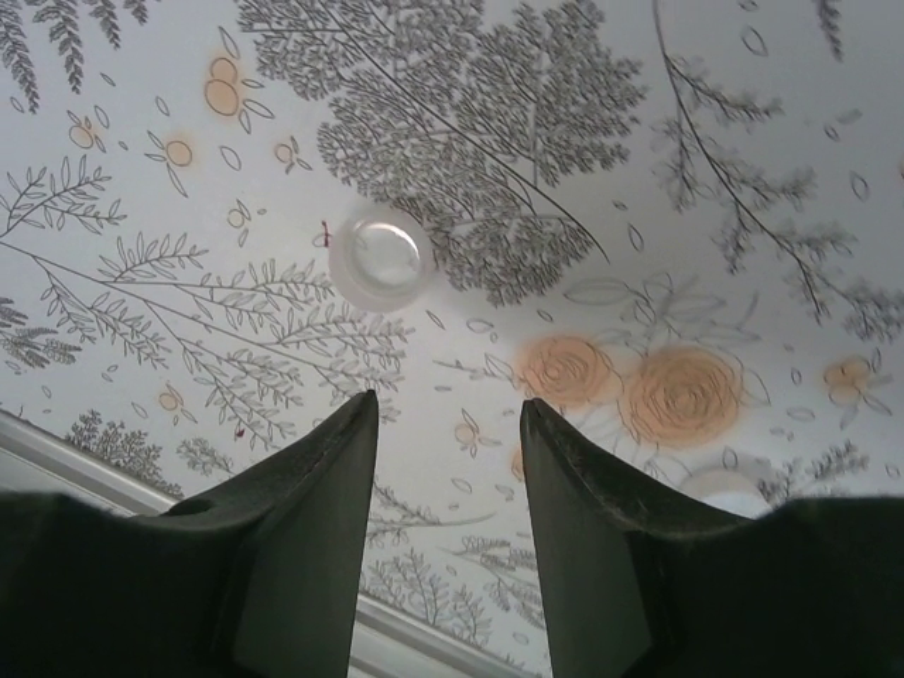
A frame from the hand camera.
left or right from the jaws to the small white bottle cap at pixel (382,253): left
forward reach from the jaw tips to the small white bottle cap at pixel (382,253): 0.06 meters
